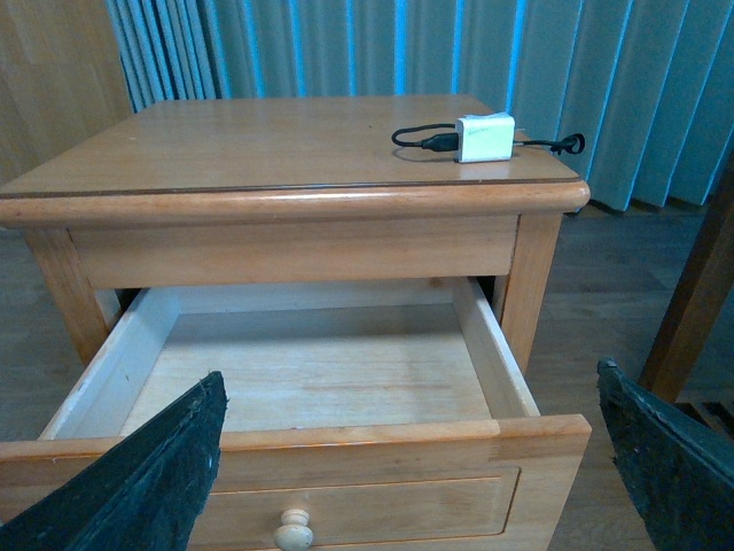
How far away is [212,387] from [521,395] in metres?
0.29

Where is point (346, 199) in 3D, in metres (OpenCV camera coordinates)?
(-0.016, -0.065, 0.361)

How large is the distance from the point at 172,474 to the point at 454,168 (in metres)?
0.37

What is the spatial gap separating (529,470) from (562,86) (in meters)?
1.45

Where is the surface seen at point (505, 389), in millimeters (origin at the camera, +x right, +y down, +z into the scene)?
(111, 88, 369)

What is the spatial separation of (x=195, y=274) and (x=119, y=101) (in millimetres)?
1317

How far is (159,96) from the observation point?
4.409ft

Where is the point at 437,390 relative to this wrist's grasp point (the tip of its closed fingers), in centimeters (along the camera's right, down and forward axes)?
(5.9, 8.3, 34.1)

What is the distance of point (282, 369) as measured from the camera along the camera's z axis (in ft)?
1.54

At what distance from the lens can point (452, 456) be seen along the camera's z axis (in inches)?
10.76

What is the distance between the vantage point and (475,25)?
133.4cm

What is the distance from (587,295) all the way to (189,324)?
1.05 meters

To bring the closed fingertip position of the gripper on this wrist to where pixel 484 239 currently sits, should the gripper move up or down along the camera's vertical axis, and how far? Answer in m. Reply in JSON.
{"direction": "up", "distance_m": 0.059}

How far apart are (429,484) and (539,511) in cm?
8.6

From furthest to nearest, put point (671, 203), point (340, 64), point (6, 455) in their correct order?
point (671, 203) → point (340, 64) → point (6, 455)

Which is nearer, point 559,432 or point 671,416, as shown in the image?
point 671,416

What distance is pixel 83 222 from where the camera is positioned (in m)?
0.36

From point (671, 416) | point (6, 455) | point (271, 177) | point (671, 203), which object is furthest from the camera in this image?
point (671, 203)

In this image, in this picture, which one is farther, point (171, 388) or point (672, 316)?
point (672, 316)

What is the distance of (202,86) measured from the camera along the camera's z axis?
1.35 metres

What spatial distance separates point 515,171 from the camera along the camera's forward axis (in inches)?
15.48

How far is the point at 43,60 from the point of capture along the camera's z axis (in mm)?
1359

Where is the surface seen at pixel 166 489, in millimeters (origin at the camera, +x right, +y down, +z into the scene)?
(-33, 35, 75)

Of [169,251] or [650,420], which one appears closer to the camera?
[650,420]

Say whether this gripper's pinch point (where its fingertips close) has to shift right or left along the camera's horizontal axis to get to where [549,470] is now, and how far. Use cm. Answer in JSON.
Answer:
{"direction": "right", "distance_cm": 10.7}

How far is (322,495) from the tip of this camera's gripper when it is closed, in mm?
219

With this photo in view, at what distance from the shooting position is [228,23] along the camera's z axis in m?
1.28
